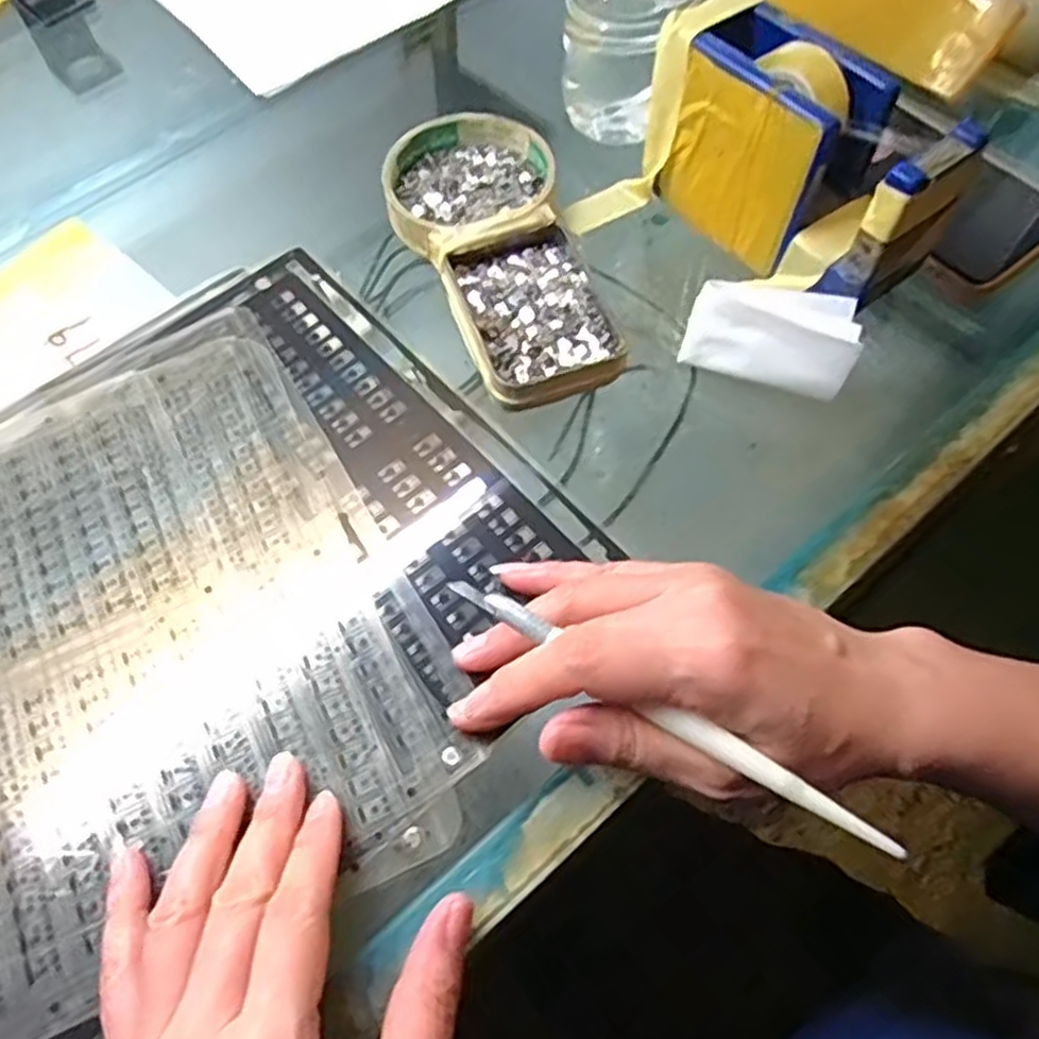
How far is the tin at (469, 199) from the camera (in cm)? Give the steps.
Edges: (382, 187), (555, 187)
Actual size ≈ 8.5 cm
Apparent size = 555 - 382 = 173 px
Focal length ≈ 810 px
Distance from the camera = focal length · actual size / apparent size = 810 · 8.5 / 173 = 39.8 cm
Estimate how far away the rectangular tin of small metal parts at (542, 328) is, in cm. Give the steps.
Edges: (505, 232), (570, 396)
Actual size ≈ 7.9 cm
Apparent size = √((570 - 505)² + (396 - 232)²) = 176 px
Distance from the camera = focal length · actual size / apparent size = 810 · 7.9 / 176 = 36.4 cm
